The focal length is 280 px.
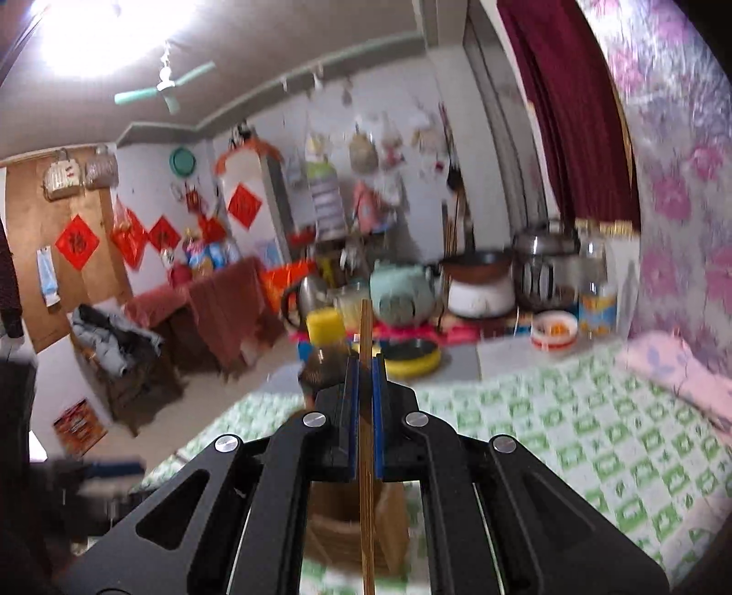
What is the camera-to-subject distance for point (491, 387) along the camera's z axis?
0.493 m

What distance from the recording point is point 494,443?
65mm

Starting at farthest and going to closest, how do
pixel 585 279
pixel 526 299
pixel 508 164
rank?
pixel 508 164 → pixel 526 299 → pixel 585 279

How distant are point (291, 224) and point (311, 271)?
75.5 centimetres

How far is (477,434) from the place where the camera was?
380 mm

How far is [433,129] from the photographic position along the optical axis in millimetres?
2015

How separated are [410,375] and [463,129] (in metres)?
1.992

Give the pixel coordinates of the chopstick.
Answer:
[366, 494]

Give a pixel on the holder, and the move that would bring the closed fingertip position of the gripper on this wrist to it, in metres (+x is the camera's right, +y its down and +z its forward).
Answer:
(348,531), offset (-0.016, 0.156, 0.038)

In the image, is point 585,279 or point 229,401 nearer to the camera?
point 585,279

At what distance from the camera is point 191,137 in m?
2.250

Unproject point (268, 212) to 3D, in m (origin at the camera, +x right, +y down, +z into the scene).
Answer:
(-0.856, -0.705, 2.300)

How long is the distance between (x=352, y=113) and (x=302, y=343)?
6.900 feet

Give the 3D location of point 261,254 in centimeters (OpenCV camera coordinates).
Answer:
(-96.6, -35.1, 244.3)

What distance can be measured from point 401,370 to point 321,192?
1.809 metres

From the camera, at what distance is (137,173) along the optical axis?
182.0 centimetres

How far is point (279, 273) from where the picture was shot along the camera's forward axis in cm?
210.4

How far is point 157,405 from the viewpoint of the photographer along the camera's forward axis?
1.545 m

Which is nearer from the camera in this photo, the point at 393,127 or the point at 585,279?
the point at 585,279
